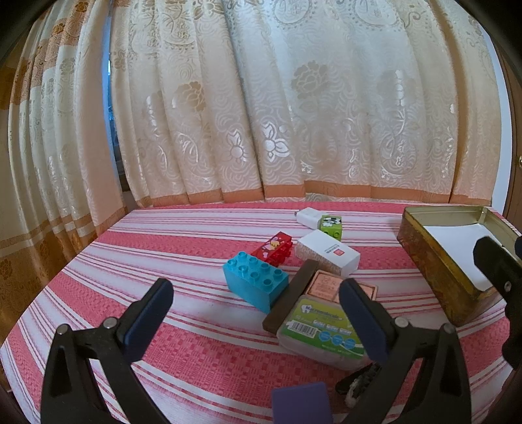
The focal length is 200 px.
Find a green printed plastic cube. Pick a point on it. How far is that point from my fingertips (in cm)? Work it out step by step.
Where the fingertips would meet: pixel (254, 274), depth ~ 13.1 cm
Green printed plastic cube: pixel (330, 224), depth ~ 27.0 cm
Forward = object depth - fingertip depth = 27.0 - 13.1 = 13.9 cm
Right of the fingertips ~ 10.8 cm
Down from the fingertips ~ -3.2 cm
Total distance = sqrt(forward**2 + right**2 + down**2) = sqrt(13.9**2 + 10.8**2 + (-3.2)**2) = 17.9 cm
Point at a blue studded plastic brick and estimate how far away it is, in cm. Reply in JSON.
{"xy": [254, 280], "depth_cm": 18.0}
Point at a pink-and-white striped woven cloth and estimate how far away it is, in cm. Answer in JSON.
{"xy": [211, 365], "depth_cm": 13.8}
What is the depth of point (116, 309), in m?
0.194
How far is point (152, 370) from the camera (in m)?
0.129
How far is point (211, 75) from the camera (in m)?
0.307
